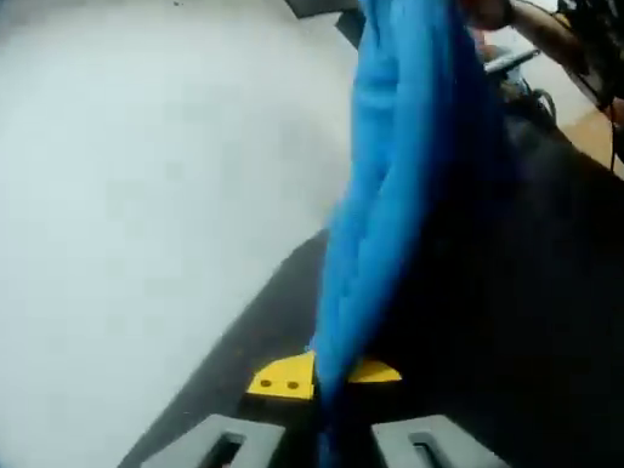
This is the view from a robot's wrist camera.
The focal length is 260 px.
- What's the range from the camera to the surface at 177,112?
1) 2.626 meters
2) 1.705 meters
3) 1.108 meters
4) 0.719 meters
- 4
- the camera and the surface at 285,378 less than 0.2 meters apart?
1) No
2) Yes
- 2
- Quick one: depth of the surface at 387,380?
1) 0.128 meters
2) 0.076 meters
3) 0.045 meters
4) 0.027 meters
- 2
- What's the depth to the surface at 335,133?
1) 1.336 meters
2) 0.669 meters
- 1
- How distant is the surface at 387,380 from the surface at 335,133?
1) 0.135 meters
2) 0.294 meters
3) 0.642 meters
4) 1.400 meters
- 4
